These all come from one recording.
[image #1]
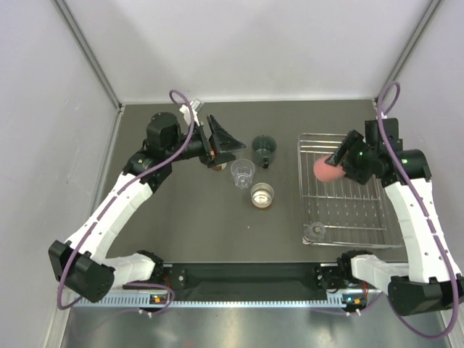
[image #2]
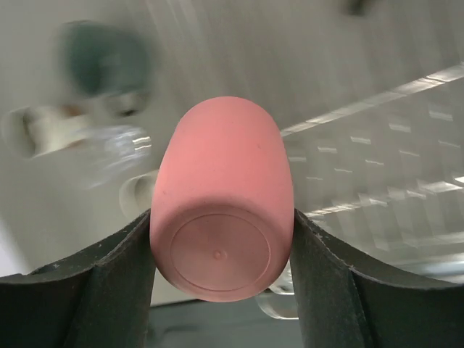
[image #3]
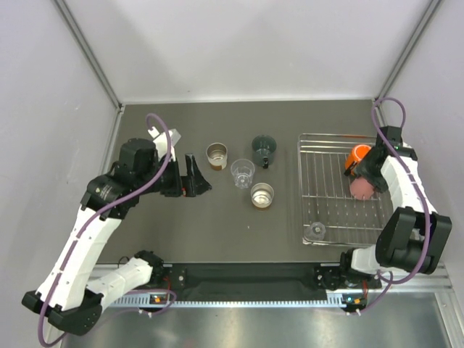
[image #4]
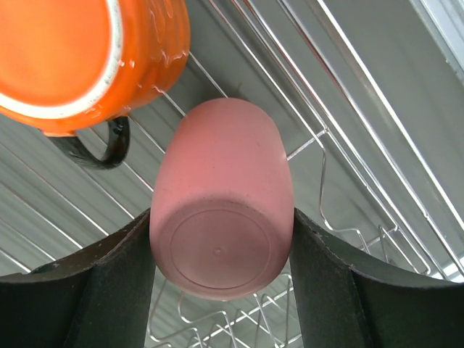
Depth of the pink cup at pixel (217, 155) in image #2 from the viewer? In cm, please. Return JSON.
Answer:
{"value_cm": 11.5}
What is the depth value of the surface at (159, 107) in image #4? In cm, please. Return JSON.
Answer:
{"value_cm": 21.9}
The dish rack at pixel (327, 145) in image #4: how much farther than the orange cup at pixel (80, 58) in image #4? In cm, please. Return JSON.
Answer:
{"value_cm": 12.8}
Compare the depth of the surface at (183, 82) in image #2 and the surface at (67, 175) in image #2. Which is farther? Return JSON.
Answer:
{"value": "surface at (67, 175) in image #2"}
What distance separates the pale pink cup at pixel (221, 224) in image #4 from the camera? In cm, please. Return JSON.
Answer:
{"value_cm": 10.2}
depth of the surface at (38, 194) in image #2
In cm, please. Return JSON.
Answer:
{"value_cm": 61.9}
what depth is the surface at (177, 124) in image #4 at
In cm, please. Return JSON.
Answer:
{"value_cm": 22.4}
